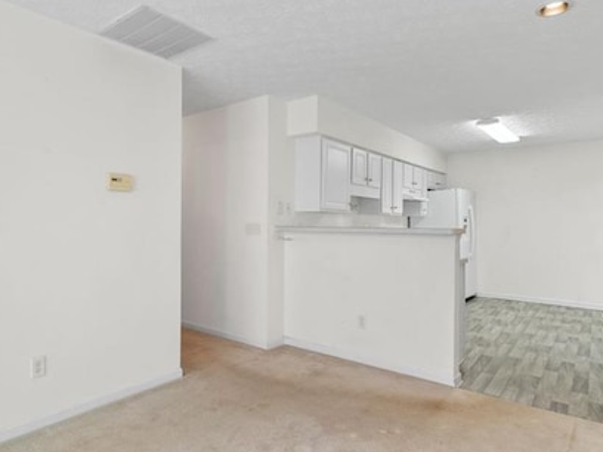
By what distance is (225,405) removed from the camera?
2.74 m

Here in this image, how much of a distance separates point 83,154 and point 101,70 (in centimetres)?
57

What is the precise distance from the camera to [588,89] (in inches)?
150

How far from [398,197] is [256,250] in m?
2.35

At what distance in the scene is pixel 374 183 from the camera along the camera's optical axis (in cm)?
505

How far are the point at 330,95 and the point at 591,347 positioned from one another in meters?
3.45

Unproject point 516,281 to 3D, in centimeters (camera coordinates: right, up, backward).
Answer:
(327, -84, -664)

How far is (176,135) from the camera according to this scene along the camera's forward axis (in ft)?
10.2

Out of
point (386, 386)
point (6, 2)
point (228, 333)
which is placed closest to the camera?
point (6, 2)

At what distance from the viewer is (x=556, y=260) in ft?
20.8

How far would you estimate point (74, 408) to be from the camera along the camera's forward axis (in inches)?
99.5

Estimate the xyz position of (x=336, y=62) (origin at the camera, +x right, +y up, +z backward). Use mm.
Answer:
(255, 1228, -3176)

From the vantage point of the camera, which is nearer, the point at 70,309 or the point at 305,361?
the point at 70,309

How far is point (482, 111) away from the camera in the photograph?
179 inches

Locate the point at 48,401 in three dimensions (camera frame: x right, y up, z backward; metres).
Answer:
(-1.47, -1.02, -2.41)

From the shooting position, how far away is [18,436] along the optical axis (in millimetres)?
2267

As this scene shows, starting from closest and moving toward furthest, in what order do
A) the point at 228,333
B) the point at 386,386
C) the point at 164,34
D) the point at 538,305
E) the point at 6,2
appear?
the point at 6,2
the point at 164,34
the point at 386,386
the point at 228,333
the point at 538,305

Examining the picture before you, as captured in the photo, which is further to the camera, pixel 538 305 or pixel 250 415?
pixel 538 305

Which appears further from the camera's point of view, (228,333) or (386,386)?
(228,333)

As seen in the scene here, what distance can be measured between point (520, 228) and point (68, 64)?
6.39 meters

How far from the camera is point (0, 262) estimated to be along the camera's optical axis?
2.21 meters

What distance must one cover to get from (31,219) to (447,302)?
283 centimetres

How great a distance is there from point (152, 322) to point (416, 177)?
4.32 meters
